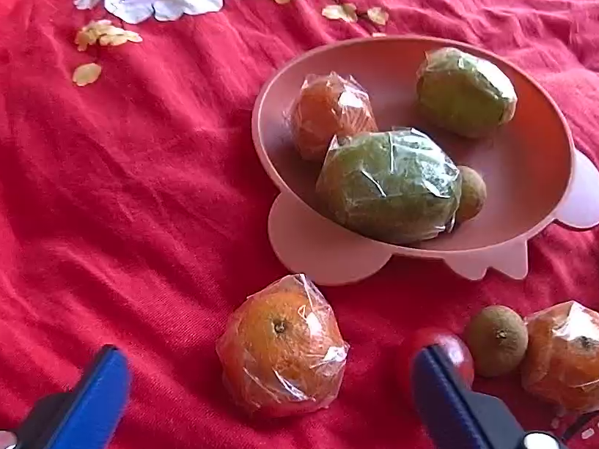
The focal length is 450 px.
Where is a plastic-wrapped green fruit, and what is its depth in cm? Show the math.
Pixel: (388, 186)
Endpoints: (323, 163), (459, 203)
Span in the image = √((459 − 323)² + (203 − 163)²) = 142 px
Real span ≈ 5.4 cm
Depth = focal length × real span / span in the image = 450 × 5.4 / 142 = 17.1 cm
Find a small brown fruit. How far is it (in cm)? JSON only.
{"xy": [494, 335], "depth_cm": 14.3}
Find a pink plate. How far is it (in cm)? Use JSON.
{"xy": [539, 179], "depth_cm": 18.5}
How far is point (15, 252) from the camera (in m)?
0.176
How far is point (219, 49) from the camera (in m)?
0.232
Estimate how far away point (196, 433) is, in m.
0.127
